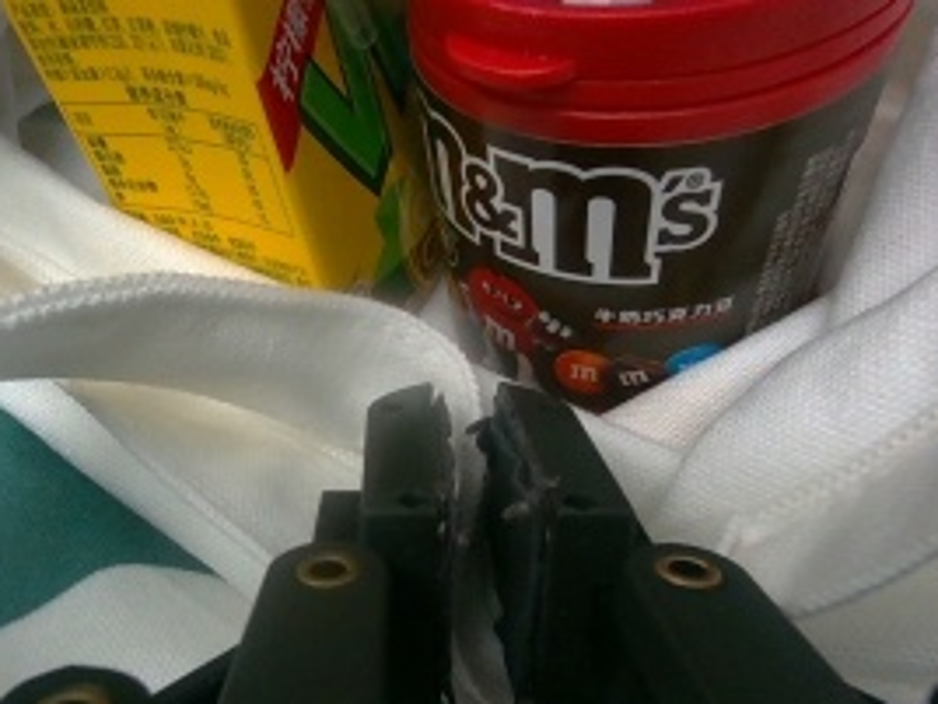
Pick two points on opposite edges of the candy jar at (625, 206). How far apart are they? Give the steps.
True span ≈ 5.7 cm
Edge pixels: (435, 206), (834, 206)
Span in the image = 834 - 435 = 399 px
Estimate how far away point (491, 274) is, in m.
0.12
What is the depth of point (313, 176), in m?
0.11
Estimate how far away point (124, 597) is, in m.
0.12
